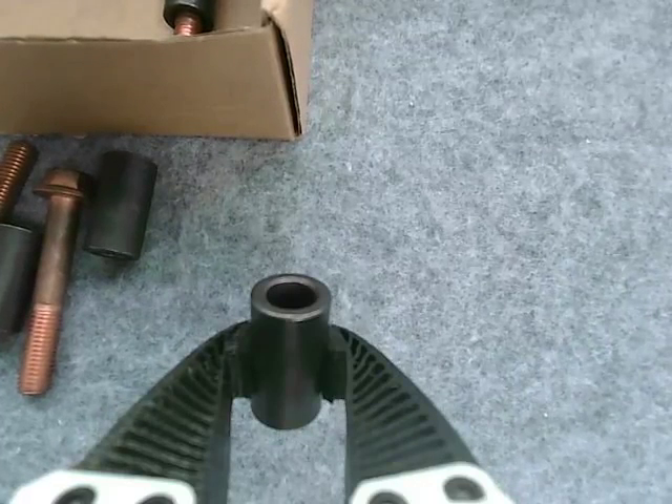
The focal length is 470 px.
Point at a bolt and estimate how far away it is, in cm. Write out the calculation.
Location: (53, 277)
Opposite edges: (21, 392), (66, 169)
Size in the image = sqrt((66 - 21)**2 + (392 - 169)**2) = 227 px
Actual size ~ 7.7 cm
Distance from the camera = focal length * actual size / size in the image = 470 * 7.7 / 227 = 15.9 cm
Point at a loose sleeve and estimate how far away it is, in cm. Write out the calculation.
Location: (121, 205)
Opposite edges: (111, 257), (129, 152)
Size in the image = sqrt((129 - 111)**2 + (257 - 152)**2) = 107 px
Actual size ~ 3.9 cm
Distance from the camera = focal length * actual size / size in the image = 470 * 3.9 / 107 = 17.1 cm
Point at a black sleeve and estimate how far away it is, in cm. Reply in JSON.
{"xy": [289, 316], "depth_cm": 10.6}
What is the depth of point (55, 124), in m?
0.170
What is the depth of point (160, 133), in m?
0.175
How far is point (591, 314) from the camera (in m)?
0.165
